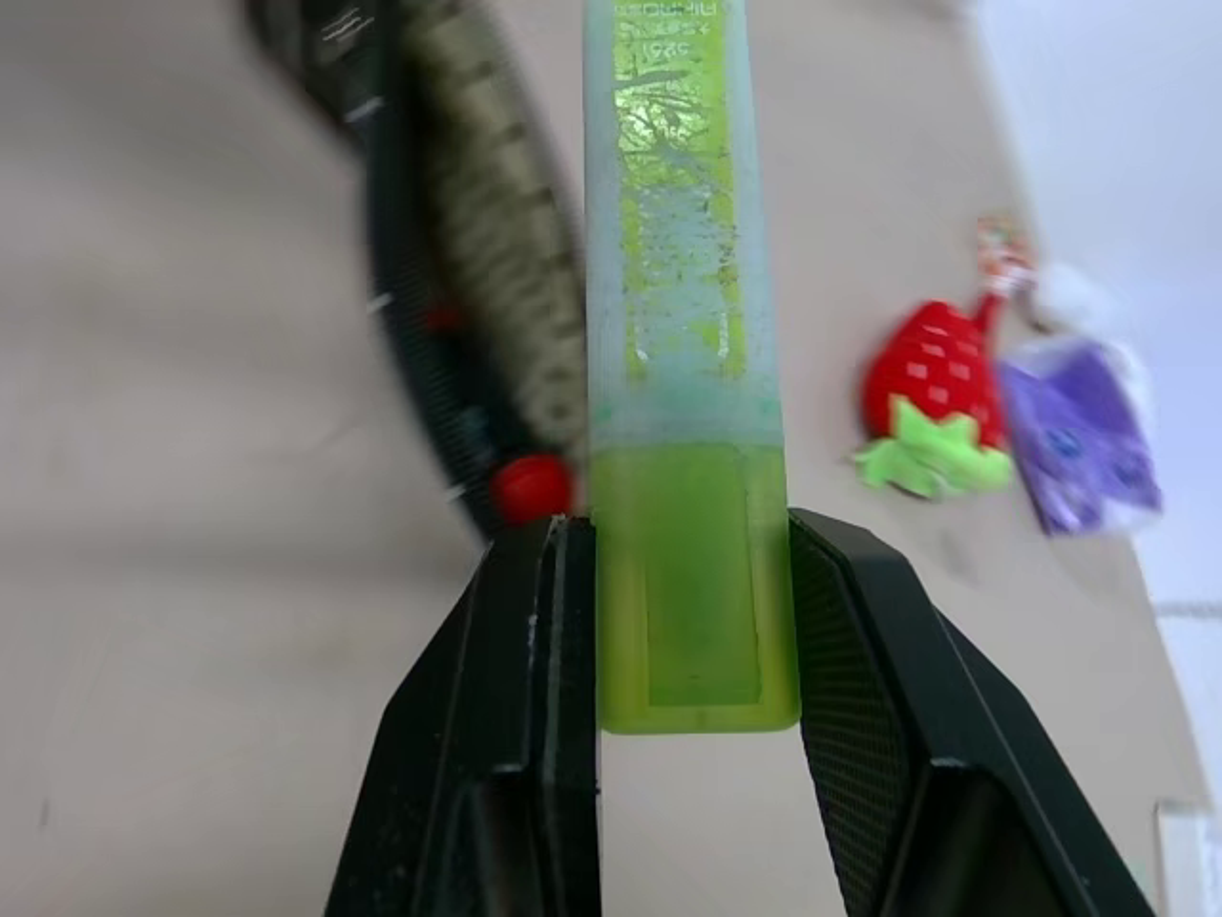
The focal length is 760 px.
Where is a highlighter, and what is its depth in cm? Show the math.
Location: (678, 344)
Endpoints: (591, 371), (776, 360)
Size in the image = √((776 − 591)² + (371 − 360)²) = 185 px
Physical size ≈ 2.4 cm
Distance from the camera = focal length × physical size ÷ size in the image = 760 × 2.4 ÷ 185 = 9.9 cm
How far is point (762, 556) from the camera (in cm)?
8.8
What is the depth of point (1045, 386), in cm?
48.0
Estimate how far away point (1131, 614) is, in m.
0.501
